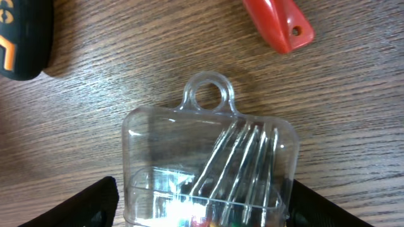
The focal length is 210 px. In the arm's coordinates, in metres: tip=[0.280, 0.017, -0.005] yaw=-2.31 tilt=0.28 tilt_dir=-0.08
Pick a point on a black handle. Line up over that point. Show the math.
Black handle: at (22, 37)
Where the gripper would land: (199, 188)
Gap right in the picture ≈ -0.077 m
Gap up in the picture ≈ 0.067 m
Picture right, in the arm's axes = (cos(yaw), sin(yaw)) = (cos(-2.31), sin(-2.31)) = (-0.674, -0.739)
Picture up, in the arm's axes = (-sin(yaw), cos(yaw)) = (0.739, -0.674)
Move = gap right × picture right + gap up × picture up = -0.077 × (-0.674, -0.739) + 0.067 × (0.739, -0.674) = (0.101, 0.012) m
Target = tip + move = (0.280, 0.017) + (0.101, 0.012) = (0.381, 0.029) m
Distance to move = √(0.101² + 0.012²) = 0.102 m
Lined up already (within 0.02 m)? 0.102 ≥ 0.02, so no
